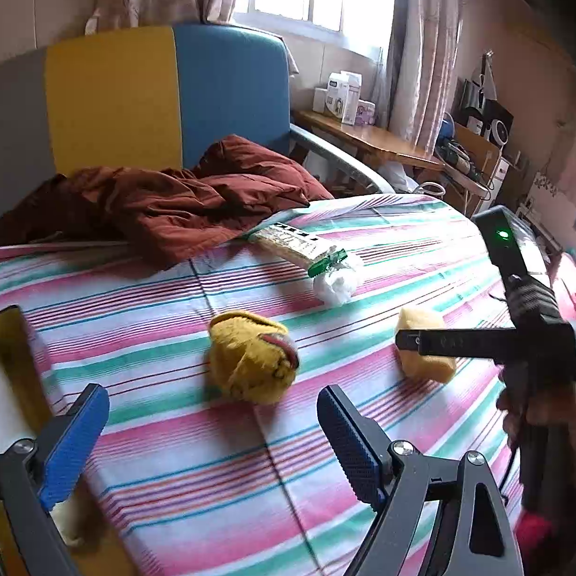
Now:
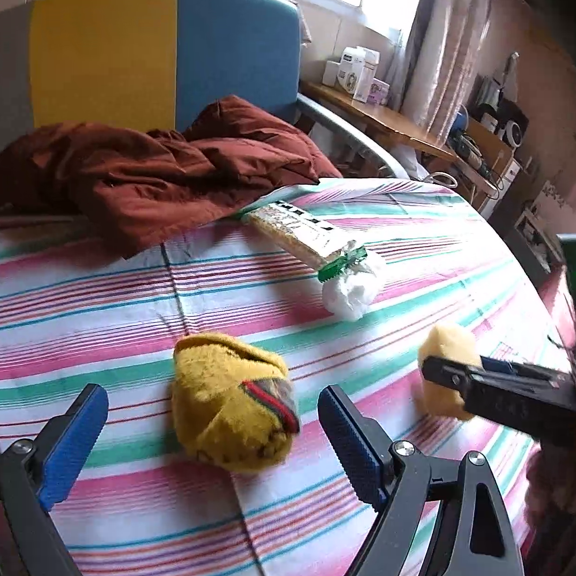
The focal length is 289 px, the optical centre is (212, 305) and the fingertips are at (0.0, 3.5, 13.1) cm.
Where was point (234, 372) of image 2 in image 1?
[252, 330]
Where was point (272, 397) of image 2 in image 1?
[278, 341]
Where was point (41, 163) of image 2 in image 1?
[92, 199]
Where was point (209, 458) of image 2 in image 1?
[240, 390]
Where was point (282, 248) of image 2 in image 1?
[281, 257]
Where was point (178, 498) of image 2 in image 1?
[217, 432]
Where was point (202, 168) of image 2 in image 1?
[216, 201]
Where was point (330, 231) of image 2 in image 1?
[316, 241]
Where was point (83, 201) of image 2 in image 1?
[127, 229]
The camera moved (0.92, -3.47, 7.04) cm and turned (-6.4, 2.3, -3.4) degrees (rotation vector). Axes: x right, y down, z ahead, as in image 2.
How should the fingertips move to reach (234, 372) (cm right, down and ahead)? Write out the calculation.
Match in image 1: (252, 330)
Lens distortion: small
With the camera's turn undone = (252, 330) rotated by (6.4, -2.3, 3.4) degrees = (240, 300)
Parallax in y = 300 − 372 = -72 px
Pixels from centre = 300 − 305 = -5 px
Depth = (focal length × move down − pixels from centre × move ahead) / parallax = (289 × (-3.47) − (-5) × 7.04) / (-72) = (-1002.83 − (-35.2)) / (-72) = -967.63 / (-72) = 13.4 cm
Right of the camera = (x − centre x) × depth / focal length = (234 − 212) × 13.4 / 289 = 1.0 cm
Down from the camera = (y − centre y) × depth / focal length = (372 − 305) × 13.4 / 289 = 3.1 cm
From the fingertips = (right, down, depth) − fingertips = (1.0, 3.1, 13.4) − (0.0, 3.5, 13.1) = (1.0, -0.4, 0.3) cm
Would the fingertips close on that exact spot? yes
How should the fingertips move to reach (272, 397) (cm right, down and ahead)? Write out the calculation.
Match in image 1: (278, 341)
Lens distortion: small
With the camera's turn undone = (278, 341) rotated by (6.4, -2.3, 3.4) degrees = (264, 312)
Parallax in y = 312 − 397 = -85 px
Pixels from centre = 312 − 305 = 7 px
Depth = (focal length × move down − pixels from centre × move ahead) / parallax = (289 × (-3.47) − 7 × 7.04) / (-85) = (-1002.83 − 49.28) / (-85) = -1052.11 / (-85) = 12.4 cm
Right of the camera ≈ 2.8 cm
Down from the camera ≈ 4.2 cm
From the fingertips = (right, down, depth) − fingertips = (2.8, 4.2, 12.4) − (0.0, 3.5, 13.1) = (2.8, 0.7, -0.7) cm
Would the fingertips close on that exact spot? maybe
